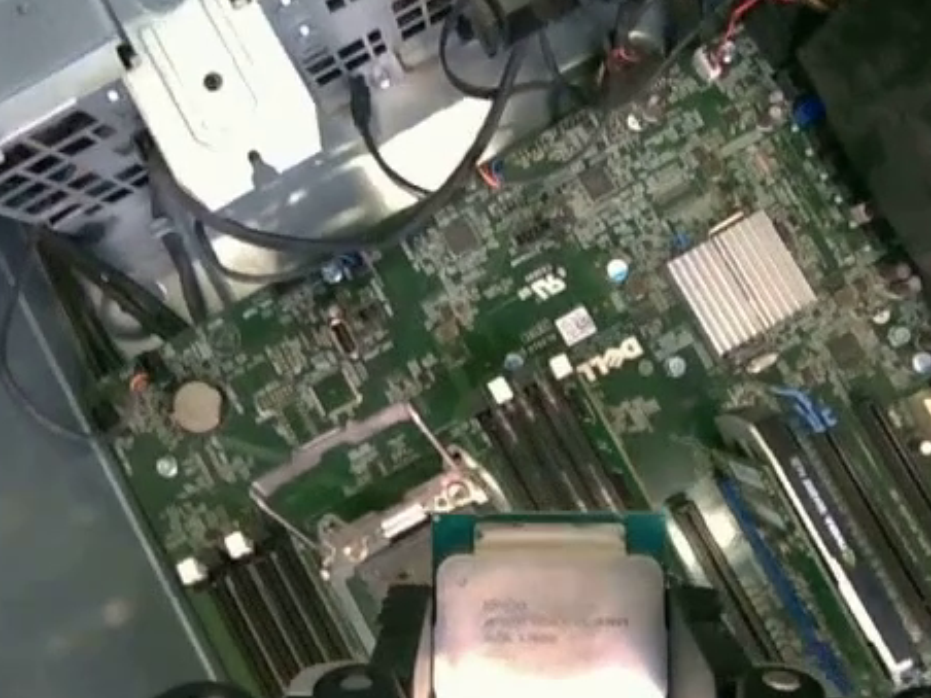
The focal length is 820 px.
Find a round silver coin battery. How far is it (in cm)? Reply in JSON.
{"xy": [198, 400], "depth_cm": 31.9}
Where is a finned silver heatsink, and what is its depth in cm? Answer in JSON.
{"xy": [740, 287], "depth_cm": 31.5}
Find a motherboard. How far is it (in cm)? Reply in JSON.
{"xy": [662, 200], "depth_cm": 32.6}
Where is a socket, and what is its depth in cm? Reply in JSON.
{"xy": [355, 482], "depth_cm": 32.0}
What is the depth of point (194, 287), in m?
0.34
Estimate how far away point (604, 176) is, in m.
0.33
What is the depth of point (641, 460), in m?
0.32
